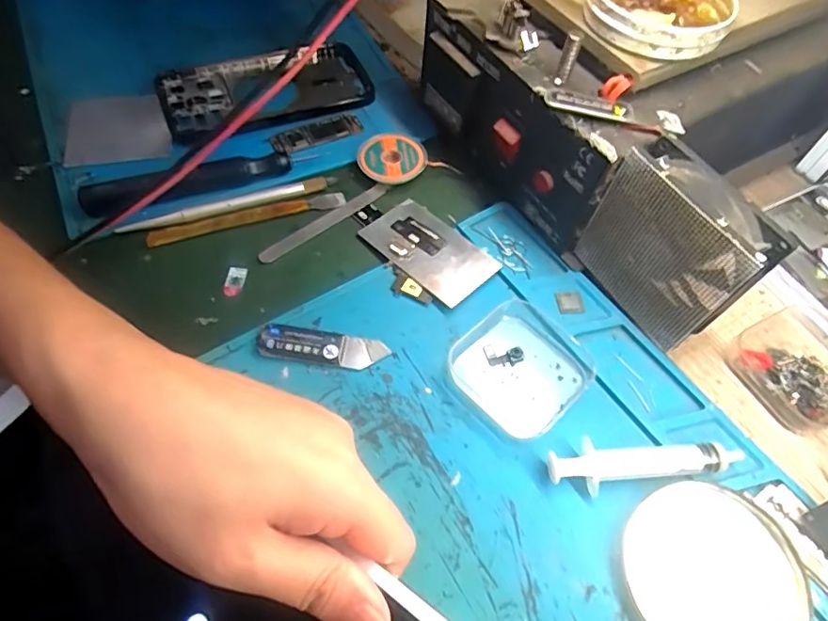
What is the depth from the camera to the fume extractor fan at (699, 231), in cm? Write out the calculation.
Edge pixels: (618, 162), (747, 291)
Physical span across the view ≈ 9.5 cm
Apparent span = √((747 - 618)² + (291 - 162)²) = 182 px
Focal length ≈ 520 px
Depth = focal length · physical span / apparent span = 520 · 9.5 / 182 = 27.1 cm
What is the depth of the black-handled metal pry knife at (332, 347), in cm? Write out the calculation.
Edge pixels: (257, 335), (389, 355)
Physical span across the view ≈ 7.1 cm
Apparent span = √((389 - 257)² + (355 - 335)²) = 134 px
Depth = focal length · physical span / apparent span = 520 · 7.1 / 134 = 27.6 cm
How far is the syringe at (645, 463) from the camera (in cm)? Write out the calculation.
Edge pixels: (551, 451), (739, 460)
Physical span across the view ≈ 9.0 cm
Apparent span = √((739 - 551)² + (460 - 451)²) = 188 px
Depth = focal length · physical span / apparent span = 520 · 9.0 / 188 = 24.9 cm
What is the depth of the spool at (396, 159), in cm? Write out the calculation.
Edge pixels: (356, 159), (428, 159)
Physical span across the view ≈ 4.8 cm
Apparent span = 428 - 356 = 72 px
Depth = focal length · physical span / apparent span = 520 · 4.8 / 72 = 34.7 cm
